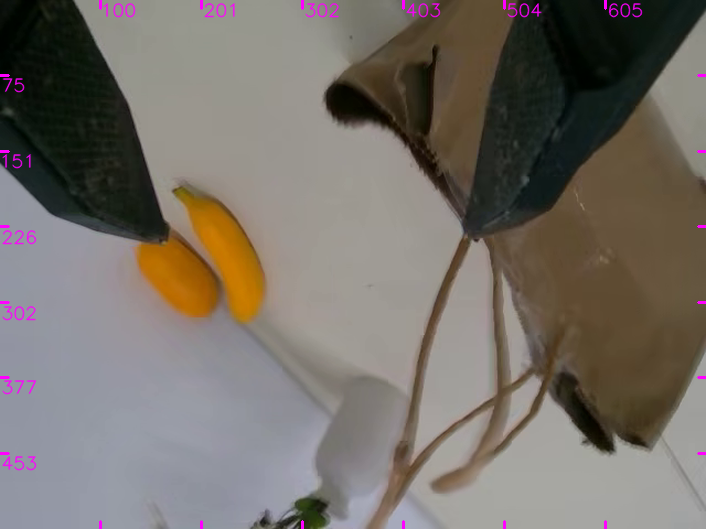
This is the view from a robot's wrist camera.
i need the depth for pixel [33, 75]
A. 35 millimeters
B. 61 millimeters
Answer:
B
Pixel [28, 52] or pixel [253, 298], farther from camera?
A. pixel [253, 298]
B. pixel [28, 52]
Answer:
A
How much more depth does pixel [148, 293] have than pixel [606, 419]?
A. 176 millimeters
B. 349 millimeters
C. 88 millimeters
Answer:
B
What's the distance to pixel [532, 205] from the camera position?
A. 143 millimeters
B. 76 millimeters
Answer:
B
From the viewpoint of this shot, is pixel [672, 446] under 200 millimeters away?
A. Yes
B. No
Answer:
B
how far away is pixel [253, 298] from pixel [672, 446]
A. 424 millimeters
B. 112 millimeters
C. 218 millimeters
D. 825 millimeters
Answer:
A
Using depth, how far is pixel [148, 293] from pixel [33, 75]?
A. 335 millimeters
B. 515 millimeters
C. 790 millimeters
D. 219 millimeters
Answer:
B
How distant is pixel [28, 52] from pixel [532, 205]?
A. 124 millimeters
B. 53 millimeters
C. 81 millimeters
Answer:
C
